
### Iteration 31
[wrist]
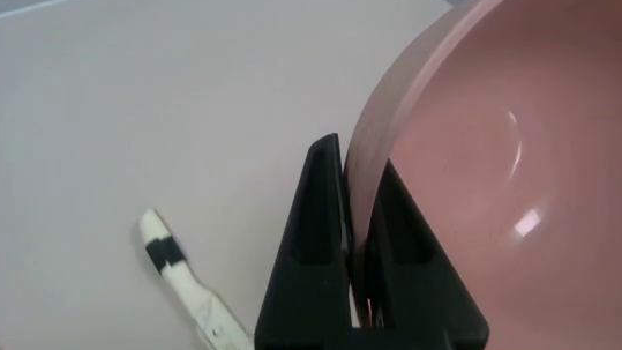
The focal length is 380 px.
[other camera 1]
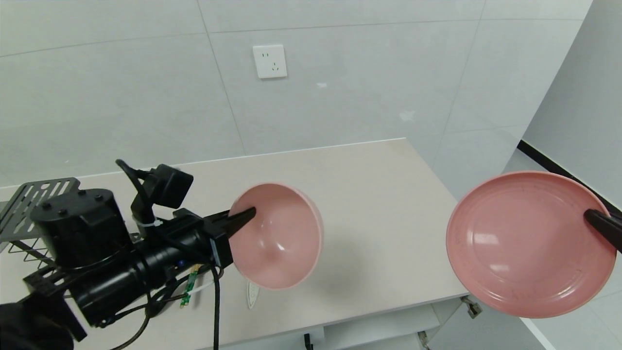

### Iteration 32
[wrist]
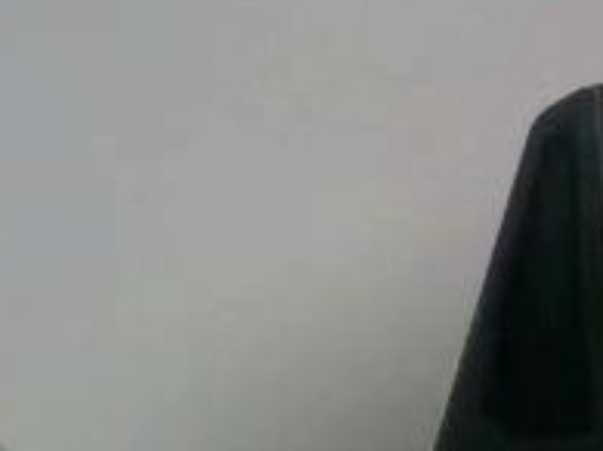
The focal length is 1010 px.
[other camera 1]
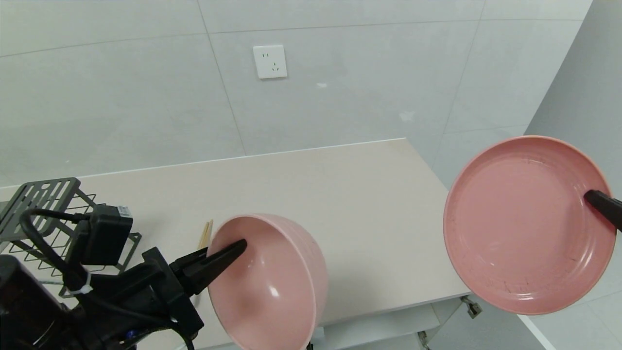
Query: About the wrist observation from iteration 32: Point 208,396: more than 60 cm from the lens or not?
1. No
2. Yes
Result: 1. No
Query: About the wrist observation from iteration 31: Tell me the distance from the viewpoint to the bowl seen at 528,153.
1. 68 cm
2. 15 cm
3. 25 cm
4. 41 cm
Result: 2. 15 cm
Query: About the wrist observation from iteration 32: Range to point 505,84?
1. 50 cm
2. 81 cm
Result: 1. 50 cm
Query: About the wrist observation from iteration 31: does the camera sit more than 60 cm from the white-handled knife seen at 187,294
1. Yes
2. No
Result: 2. No
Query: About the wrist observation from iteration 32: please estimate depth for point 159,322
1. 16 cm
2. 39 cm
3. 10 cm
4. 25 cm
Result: 2. 39 cm
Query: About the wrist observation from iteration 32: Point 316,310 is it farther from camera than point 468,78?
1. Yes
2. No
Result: 2. No
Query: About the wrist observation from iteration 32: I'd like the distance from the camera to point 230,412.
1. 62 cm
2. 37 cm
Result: 2. 37 cm
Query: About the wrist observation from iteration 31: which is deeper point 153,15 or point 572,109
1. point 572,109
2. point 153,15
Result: 2. point 153,15
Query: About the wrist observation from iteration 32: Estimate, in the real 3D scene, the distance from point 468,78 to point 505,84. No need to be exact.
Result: 2 cm
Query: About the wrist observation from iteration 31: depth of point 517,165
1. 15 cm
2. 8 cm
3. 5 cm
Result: 1. 15 cm
